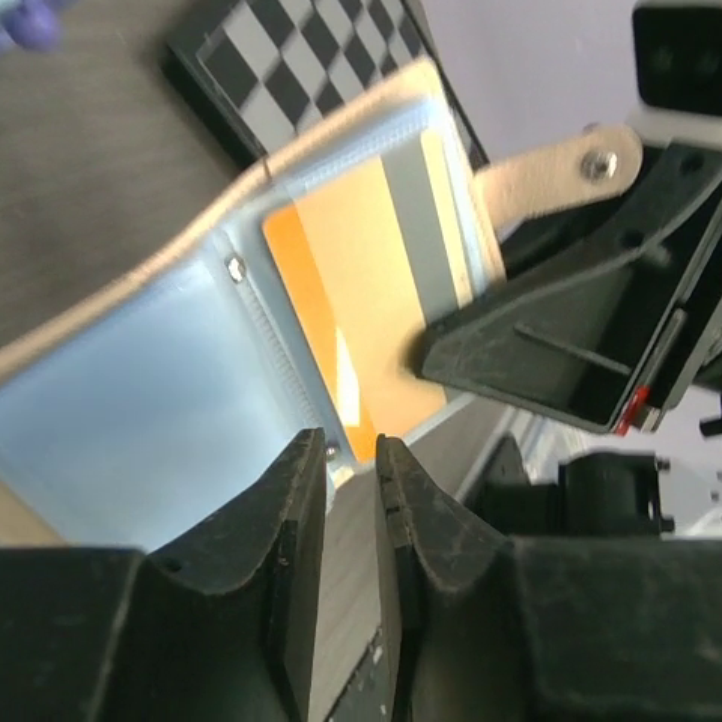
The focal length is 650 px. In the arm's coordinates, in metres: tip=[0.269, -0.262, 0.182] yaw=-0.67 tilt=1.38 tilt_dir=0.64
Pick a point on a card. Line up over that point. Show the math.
Card: at (364, 239)
Where the gripper would land: (226, 465)
Gap right in the picture ≈ 0.002 m
Gap up in the picture ≈ 0.052 m
Picture right, in the arm's axes = (cos(yaw), sin(yaw)) = (cos(-0.67), sin(-0.67)) = (0.784, -0.621)
Picture up, in the arm's axes = (-sin(yaw), cos(yaw)) = (0.621, 0.784)
Move = gap right × picture right + gap up × picture up = 0.002 × (0.784, -0.621) + 0.052 × (0.621, 0.784) = (0.034, 0.040) m
Target = tip + move = (0.269, -0.262) + (0.034, 0.040) = (0.303, -0.222) m
Length of the move = √(0.034² + 0.040²) = 0.052 m
Already lined up (within 0.02 m)? 0.052 ≥ 0.02, so no
